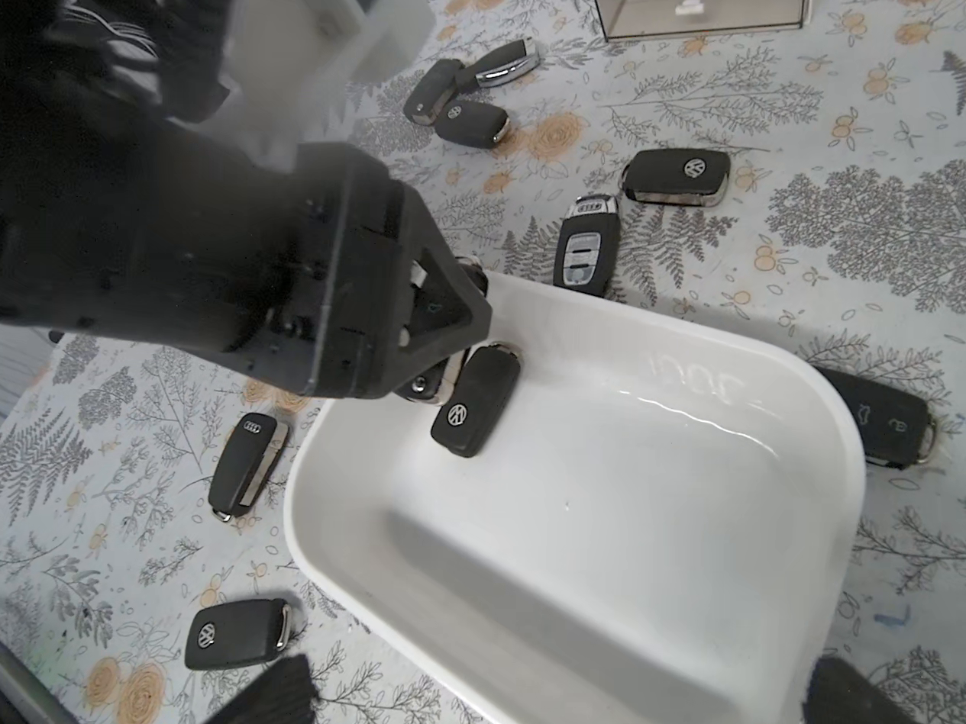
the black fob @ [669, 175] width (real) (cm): 3.6
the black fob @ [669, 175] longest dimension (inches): 2.6
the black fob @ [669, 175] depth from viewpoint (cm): 32.2
